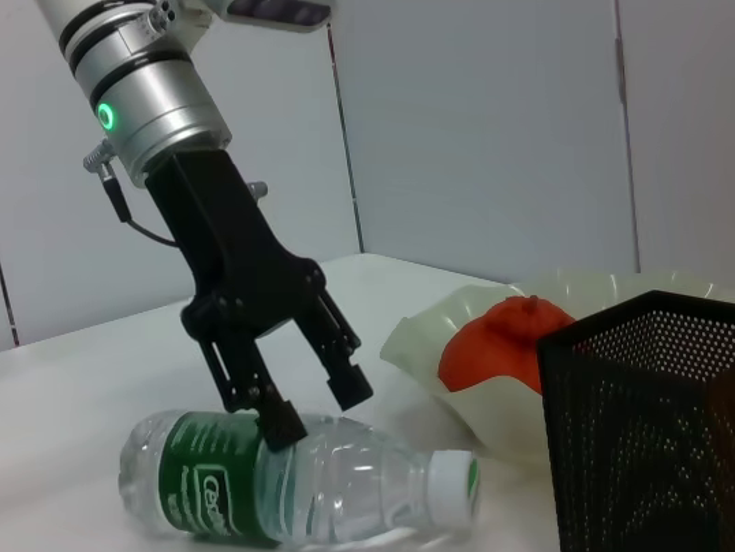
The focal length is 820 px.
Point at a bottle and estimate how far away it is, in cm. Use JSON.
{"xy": [198, 474], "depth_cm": 39.7}
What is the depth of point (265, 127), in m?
0.916
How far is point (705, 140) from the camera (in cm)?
55.5
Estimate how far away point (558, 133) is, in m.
0.669
